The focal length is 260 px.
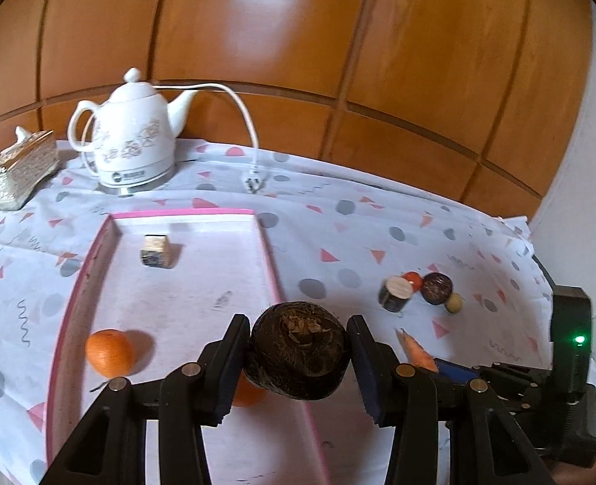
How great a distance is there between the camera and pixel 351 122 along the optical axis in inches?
18.03

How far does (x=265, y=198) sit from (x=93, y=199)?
280 millimetres

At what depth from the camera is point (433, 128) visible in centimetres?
45.4

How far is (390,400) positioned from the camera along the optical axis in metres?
0.06

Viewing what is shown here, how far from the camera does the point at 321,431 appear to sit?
15.1cm

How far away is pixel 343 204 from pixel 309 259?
0.458 feet

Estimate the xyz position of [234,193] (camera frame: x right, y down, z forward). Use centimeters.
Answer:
(-9.0, -6.9, 34.9)

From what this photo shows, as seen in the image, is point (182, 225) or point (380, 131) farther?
point (380, 131)

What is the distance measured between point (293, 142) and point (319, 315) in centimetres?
43.6

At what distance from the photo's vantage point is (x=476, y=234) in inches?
17.95

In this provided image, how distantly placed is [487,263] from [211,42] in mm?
681

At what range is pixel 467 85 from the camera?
381mm

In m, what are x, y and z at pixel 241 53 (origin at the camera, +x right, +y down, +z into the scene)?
(-0.101, -0.340, 0.361)

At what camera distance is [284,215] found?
1.143ft

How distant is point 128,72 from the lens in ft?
0.86

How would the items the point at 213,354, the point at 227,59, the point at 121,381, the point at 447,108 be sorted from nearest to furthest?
the point at 121,381 → the point at 213,354 → the point at 227,59 → the point at 447,108

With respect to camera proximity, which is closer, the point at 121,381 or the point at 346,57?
the point at 121,381

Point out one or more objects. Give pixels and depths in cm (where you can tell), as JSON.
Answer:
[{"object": "dark brown hairy round fruit", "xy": [297, 350], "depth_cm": 9.6}, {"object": "patterned tissue box", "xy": [21, 175]}, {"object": "small patterned cube", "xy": [156, 251], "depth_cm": 22.0}, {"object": "orange", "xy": [109, 353], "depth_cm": 12.8}, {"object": "pink tray", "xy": [237, 268], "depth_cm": 26.3}, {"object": "white electric kettle", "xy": [133, 137], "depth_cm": 29.1}]
